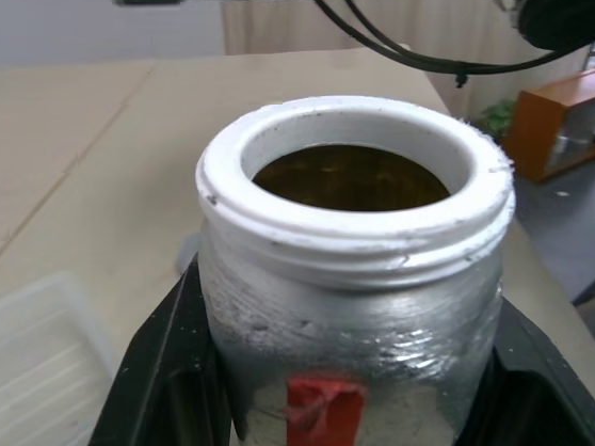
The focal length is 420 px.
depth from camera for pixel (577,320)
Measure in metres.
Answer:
0.241 m.
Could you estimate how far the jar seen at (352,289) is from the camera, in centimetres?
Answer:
5.2 cm.
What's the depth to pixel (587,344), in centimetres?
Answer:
22.8 cm.
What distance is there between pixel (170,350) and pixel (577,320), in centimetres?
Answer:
25.5 cm.
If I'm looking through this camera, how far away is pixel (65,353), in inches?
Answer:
9.3 in.
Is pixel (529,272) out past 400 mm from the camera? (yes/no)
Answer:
No.
